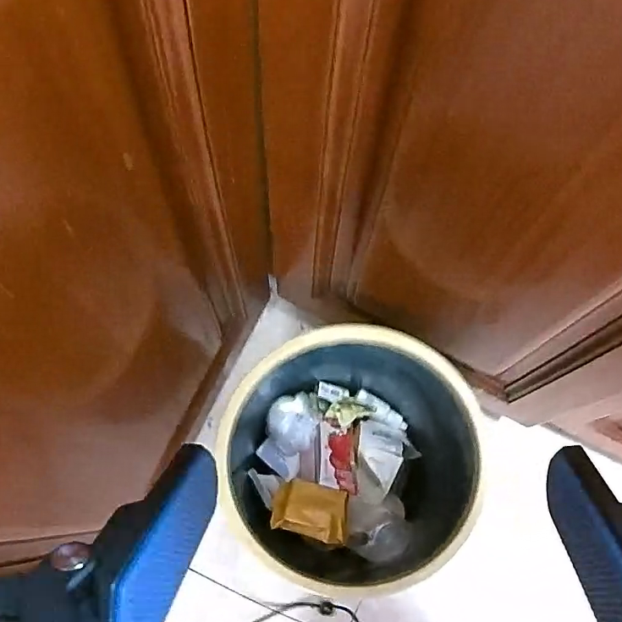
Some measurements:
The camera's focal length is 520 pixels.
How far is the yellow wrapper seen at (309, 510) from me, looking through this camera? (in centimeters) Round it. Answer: 49 cm
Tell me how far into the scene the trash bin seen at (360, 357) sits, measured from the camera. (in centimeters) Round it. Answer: 52 cm
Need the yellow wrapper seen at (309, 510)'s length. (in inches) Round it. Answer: 3 in
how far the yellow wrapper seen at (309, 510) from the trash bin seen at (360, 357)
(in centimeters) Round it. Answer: 16 cm
